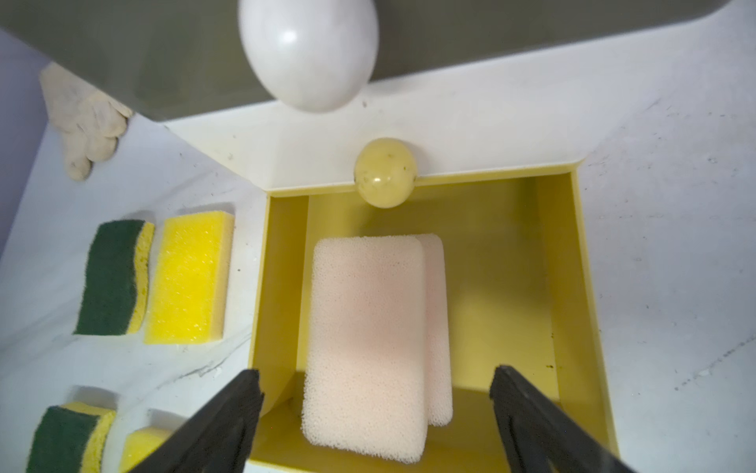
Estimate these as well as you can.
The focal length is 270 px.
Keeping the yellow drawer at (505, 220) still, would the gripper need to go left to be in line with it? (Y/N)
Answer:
N
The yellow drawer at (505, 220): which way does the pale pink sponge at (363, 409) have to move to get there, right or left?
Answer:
right
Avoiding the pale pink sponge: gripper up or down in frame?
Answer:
up
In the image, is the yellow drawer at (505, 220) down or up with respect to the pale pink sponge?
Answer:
up
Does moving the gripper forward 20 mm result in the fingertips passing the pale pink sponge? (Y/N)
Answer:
N
